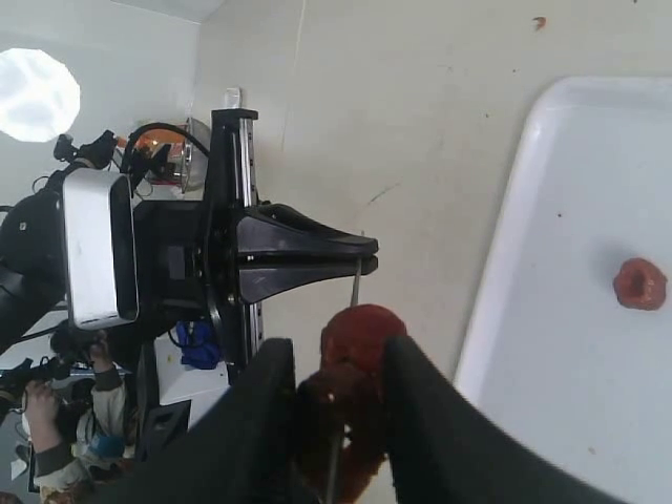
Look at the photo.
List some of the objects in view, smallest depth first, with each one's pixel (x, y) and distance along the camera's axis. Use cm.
1. red meat piece: [334, 398]; 10.9 cm
2. red meat piece: [357, 335]; 13.1 cm
3. red meat piece: [639, 284]; 23.9 cm
4. white tray: [582, 379]; 28.0 cm

